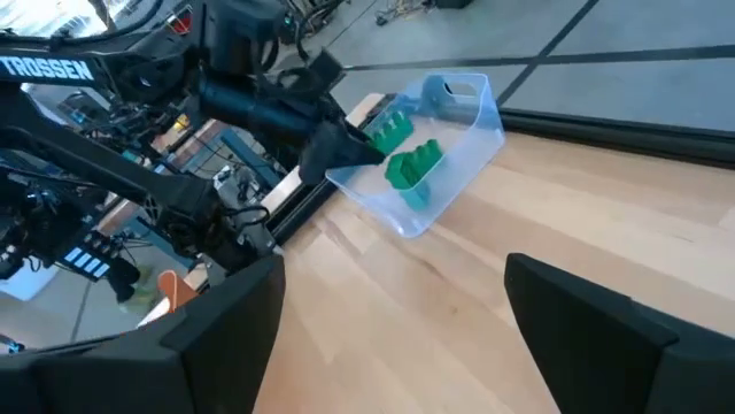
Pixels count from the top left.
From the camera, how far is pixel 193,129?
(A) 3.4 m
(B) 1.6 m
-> B
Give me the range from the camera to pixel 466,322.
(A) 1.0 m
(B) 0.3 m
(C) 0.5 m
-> B
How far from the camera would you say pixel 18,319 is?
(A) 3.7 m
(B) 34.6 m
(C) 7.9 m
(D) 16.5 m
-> A
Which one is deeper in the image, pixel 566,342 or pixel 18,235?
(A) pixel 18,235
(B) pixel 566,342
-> A
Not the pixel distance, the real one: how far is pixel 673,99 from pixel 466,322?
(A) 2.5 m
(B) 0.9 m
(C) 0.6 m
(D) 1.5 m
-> D
